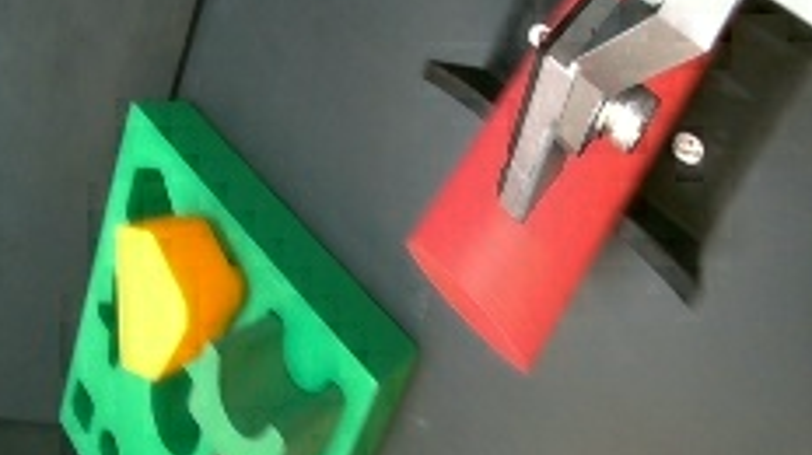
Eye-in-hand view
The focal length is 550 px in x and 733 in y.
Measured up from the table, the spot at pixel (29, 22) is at 85 mm.
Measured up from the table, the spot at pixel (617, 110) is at 172 mm.
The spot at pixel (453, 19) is 0 mm above the table.
